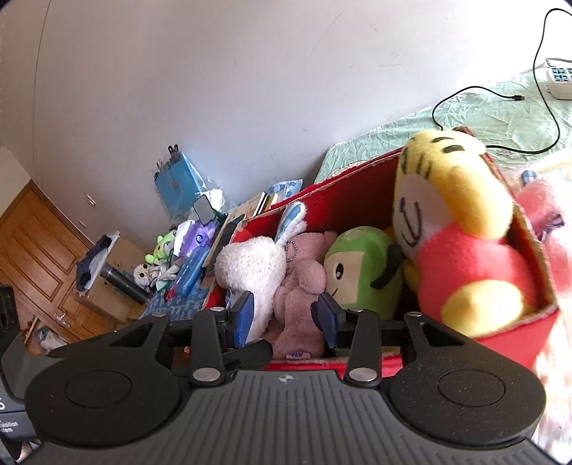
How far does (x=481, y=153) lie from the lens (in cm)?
13.7

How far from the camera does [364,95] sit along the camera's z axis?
534 mm

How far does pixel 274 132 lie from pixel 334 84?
21.8cm

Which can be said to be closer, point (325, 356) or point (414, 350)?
point (414, 350)

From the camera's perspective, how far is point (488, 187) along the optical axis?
0.106 meters

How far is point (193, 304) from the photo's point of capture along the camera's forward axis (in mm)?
573

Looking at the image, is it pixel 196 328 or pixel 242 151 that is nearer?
pixel 196 328

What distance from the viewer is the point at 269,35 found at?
1.578 ft

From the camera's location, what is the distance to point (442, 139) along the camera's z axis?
0.142m

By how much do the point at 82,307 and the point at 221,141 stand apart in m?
2.081

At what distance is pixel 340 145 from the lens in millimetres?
636

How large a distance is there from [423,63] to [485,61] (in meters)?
0.151

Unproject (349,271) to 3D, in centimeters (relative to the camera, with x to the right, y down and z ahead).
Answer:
(4.8, 3.1, 20.5)

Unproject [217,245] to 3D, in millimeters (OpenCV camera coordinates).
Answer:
(-167, 32, 614)

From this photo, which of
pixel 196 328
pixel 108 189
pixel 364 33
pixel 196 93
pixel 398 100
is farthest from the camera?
pixel 108 189

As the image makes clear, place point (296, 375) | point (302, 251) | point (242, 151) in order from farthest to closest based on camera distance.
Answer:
point (242, 151) → point (302, 251) → point (296, 375)

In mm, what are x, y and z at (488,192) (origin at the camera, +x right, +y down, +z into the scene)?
(101, -20, 105)

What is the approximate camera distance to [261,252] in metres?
0.246

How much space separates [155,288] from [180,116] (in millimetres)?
582

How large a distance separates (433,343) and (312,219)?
240 mm

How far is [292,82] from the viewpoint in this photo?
22.10 inches

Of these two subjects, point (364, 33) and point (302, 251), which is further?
point (364, 33)

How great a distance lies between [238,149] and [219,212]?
0.659ft
